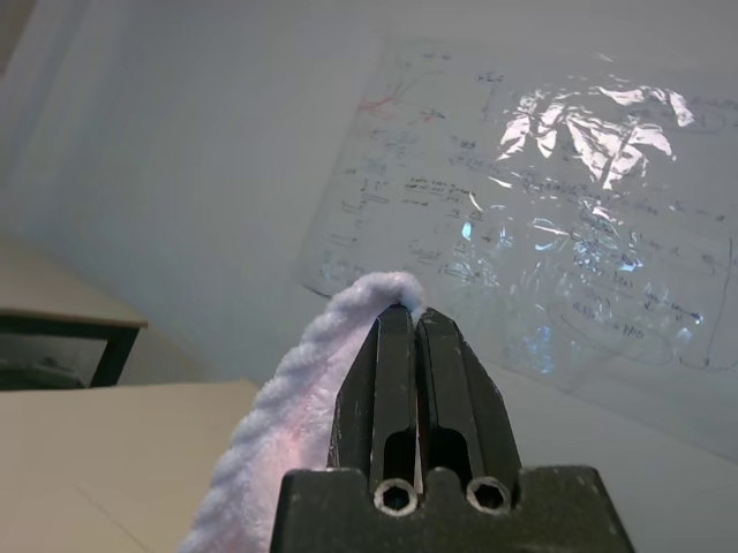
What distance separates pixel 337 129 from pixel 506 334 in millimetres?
803

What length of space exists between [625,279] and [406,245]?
543 mm

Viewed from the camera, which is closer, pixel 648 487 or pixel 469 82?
pixel 648 487

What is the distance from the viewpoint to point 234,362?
4.798 feet

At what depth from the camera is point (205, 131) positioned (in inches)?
64.78

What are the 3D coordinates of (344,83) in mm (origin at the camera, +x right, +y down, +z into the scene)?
(-62, -620, 1438)

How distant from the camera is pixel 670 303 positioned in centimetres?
99.2

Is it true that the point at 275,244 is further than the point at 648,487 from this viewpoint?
Yes

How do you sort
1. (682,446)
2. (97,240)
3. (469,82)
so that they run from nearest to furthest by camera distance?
(682,446)
(469,82)
(97,240)

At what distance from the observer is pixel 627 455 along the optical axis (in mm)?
988

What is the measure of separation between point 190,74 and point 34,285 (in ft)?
3.183

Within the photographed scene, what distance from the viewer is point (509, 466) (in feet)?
0.238

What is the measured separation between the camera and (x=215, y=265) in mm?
1543

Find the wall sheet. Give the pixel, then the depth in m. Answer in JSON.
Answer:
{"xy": [519, 207], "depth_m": 1.164}

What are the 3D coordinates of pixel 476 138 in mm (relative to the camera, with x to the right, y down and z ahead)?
(308, -381, 1238)

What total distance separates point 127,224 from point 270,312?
0.765 meters

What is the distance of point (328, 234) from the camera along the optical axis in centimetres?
138.3

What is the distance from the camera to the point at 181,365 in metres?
1.556
